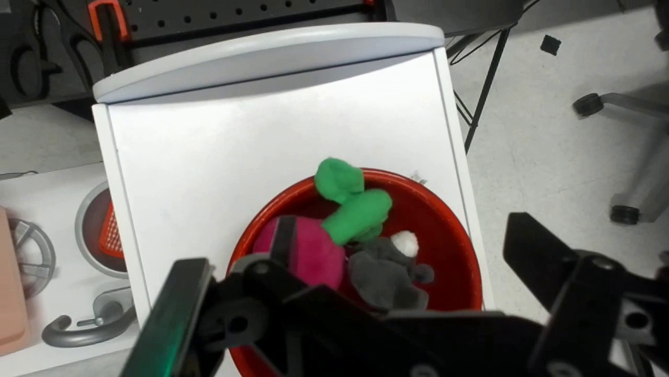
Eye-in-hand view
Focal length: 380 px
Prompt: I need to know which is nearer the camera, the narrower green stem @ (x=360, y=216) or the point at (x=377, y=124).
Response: The nearer one is the narrower green stem @ (x=360, y=216).

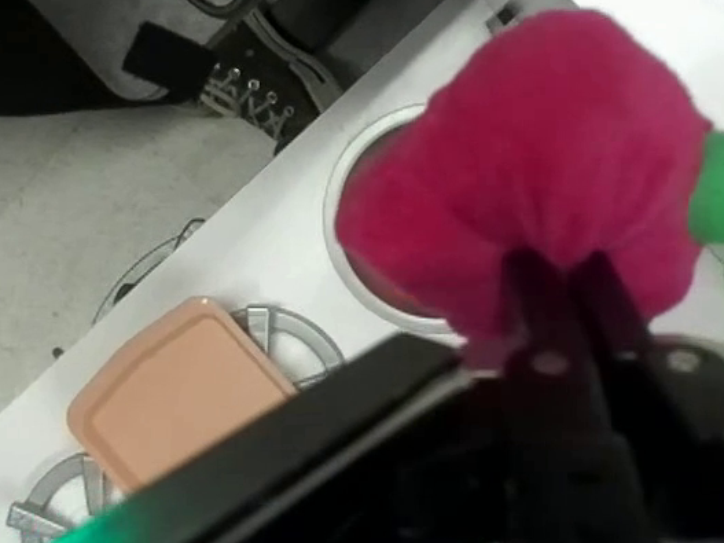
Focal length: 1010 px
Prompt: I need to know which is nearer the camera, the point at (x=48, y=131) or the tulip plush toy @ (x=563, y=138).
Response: The nearer one is the tulip plush toy @ (x=563, y=138).

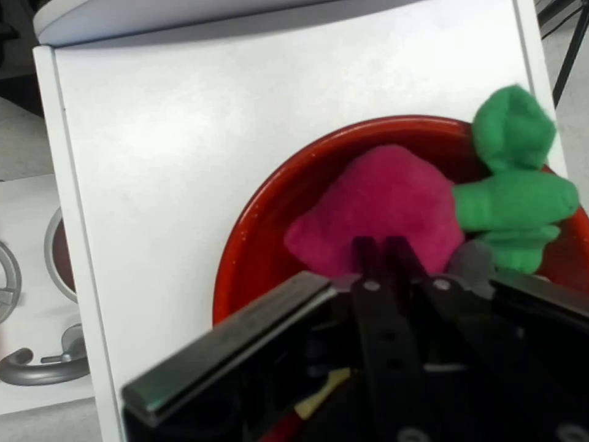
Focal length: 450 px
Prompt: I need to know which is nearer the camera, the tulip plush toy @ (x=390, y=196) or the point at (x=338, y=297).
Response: The nearer one is the point at (x=338, y=297).

